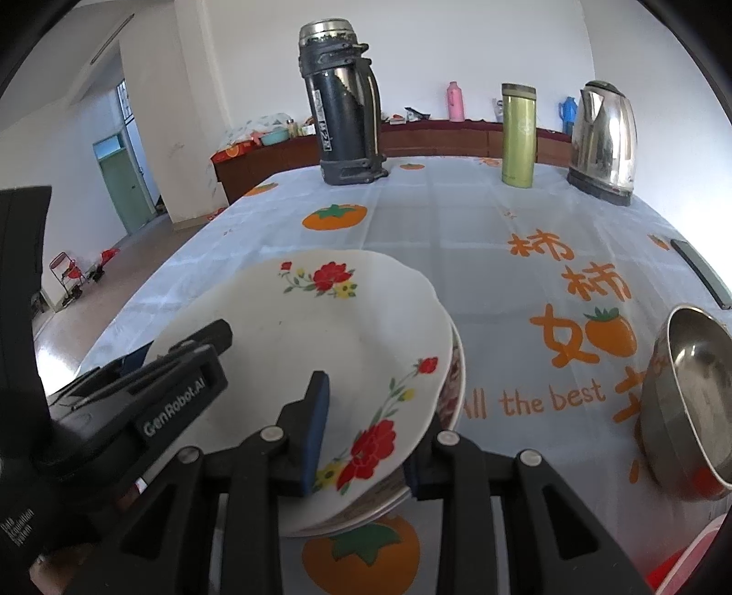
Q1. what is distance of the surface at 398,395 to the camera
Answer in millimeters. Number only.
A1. 100

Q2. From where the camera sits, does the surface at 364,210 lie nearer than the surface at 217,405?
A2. No

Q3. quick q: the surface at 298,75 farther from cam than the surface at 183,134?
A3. No

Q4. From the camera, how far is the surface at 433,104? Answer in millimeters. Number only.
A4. 1782

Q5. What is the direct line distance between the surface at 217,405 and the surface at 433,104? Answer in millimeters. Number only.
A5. 2527

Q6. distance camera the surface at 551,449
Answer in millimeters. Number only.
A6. 109

